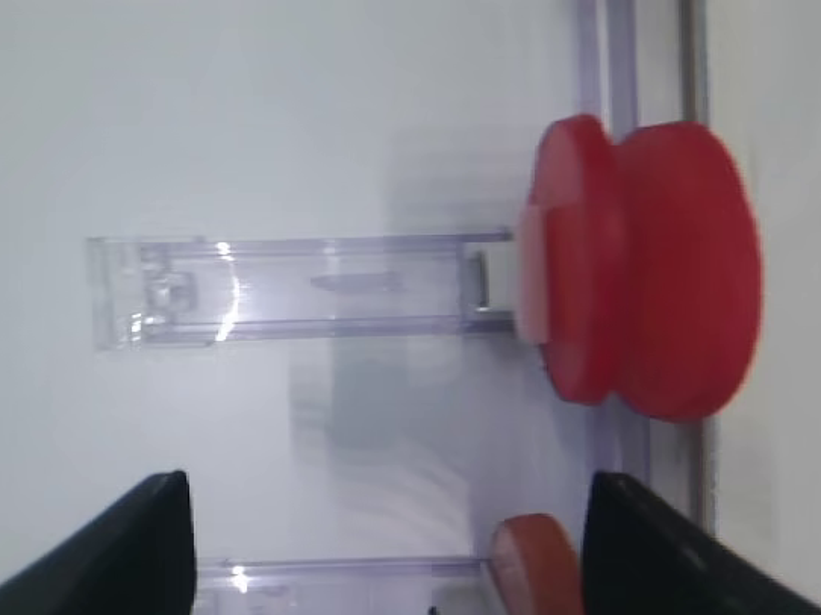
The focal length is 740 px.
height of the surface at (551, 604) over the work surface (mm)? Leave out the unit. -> 81
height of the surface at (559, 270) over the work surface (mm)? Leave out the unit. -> 53
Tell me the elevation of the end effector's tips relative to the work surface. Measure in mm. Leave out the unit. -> 137
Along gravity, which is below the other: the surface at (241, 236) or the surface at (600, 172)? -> surface at (241, 236)
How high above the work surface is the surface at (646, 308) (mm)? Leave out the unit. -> 73
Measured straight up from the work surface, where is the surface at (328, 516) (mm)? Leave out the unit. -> 0
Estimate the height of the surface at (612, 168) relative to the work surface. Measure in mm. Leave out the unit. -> 75
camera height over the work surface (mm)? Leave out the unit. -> 256
